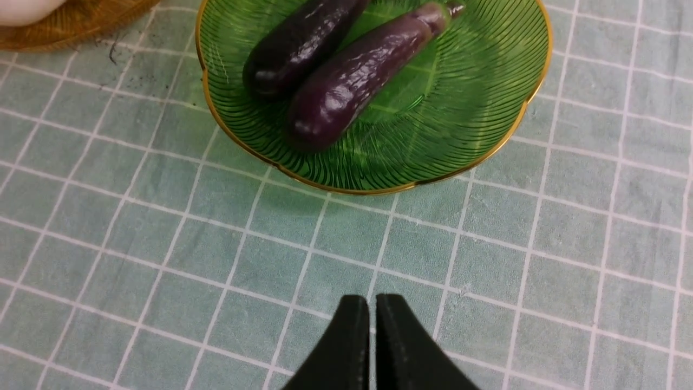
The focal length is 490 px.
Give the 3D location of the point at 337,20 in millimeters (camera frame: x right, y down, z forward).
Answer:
(-15, -134, 359)

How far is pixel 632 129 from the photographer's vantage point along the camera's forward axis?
354mm

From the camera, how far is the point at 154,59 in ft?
1.293

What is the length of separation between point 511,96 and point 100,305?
318mm

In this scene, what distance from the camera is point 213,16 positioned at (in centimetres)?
36.7

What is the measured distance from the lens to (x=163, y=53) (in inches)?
15.50

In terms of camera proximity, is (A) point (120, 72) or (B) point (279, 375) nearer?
(B) point (279, 375)

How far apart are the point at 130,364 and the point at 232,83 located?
20.7 cm

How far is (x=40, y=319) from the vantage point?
1.098ft

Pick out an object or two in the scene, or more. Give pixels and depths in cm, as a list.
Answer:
- green plate (476, 81): 37.2 cm

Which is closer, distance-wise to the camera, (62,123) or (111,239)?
(111,239)

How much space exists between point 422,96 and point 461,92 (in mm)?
30

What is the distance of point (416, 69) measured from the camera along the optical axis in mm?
382

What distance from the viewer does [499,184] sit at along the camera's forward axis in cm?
34.5

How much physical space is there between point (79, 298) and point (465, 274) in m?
0.263

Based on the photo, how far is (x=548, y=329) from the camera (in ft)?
1.024

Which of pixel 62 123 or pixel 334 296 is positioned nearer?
pixel 334 296

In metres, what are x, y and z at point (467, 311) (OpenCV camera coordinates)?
(0.071, 0.070, 0.318)
